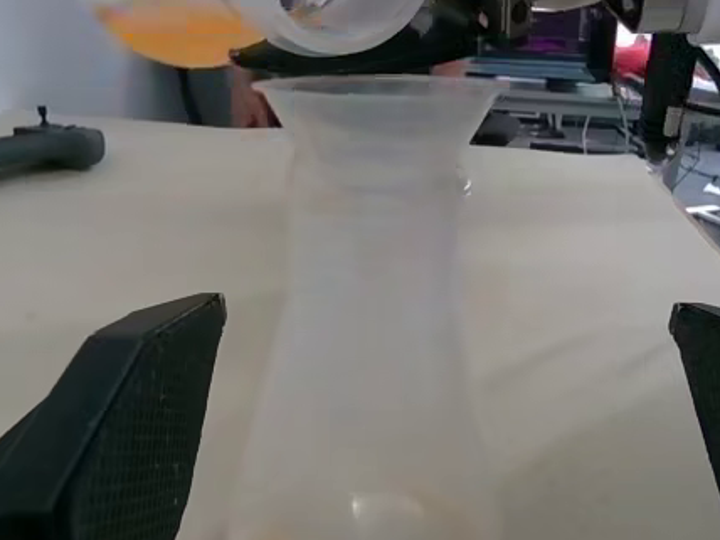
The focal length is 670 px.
1. Given the point at (505, 399) and the point at (128, 323), return the one farther from the camera.
the point at (505, 399)
2. Length of the straight line joining the point at (63, 382) and the point at (106, 505)?
about 0.6 in
3. So how far away from us is the point at (167, 370) in this picture?
about 3.1 in
4. In three-dimensional space, how far apart are the point at (128, 323) and the point at (505, 399)?
about 9.0 in
5. i need the depth for the point at (106, 505)
about 2.5 in
6. Is the point at (63, 382) or the point at (695, 276) the nearer one?
the point at (63, 382)
